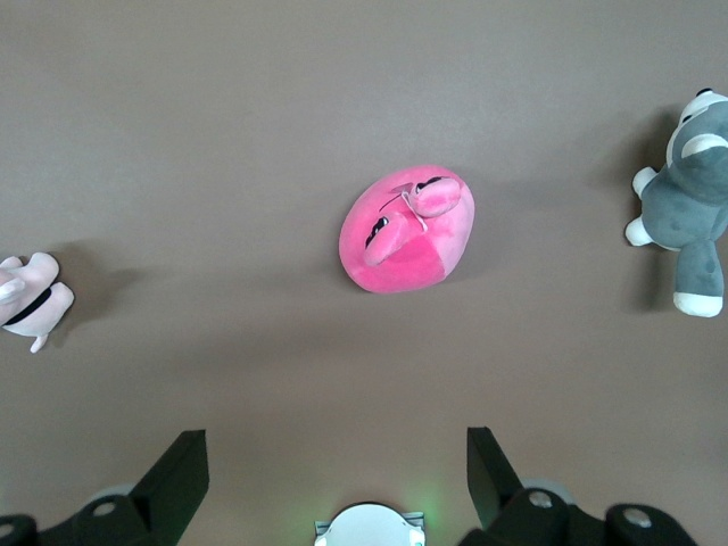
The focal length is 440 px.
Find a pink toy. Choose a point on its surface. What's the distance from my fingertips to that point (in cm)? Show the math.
Where the fingertips would meet: pixel (337, 435), depth ~ 16.4 cm
Pink toy: pixel (405, 232), depth ~ 48.7 cm
Ahead = object depth - fingertip depth = 48.7 - 16.4 = 32.3 cm
Right of the fingertips ~ 5.4 cm
Down from the fingertips ~ -10.6 cm
Straight-line distance = sqrt(ahead**2 + right**2 + down**2) = sqrt(32.3**2 + 5.4**2 + (-10.6)**2) = 34.4 cm
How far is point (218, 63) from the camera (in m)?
0.609
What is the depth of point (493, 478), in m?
0.117
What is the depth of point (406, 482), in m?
0.738
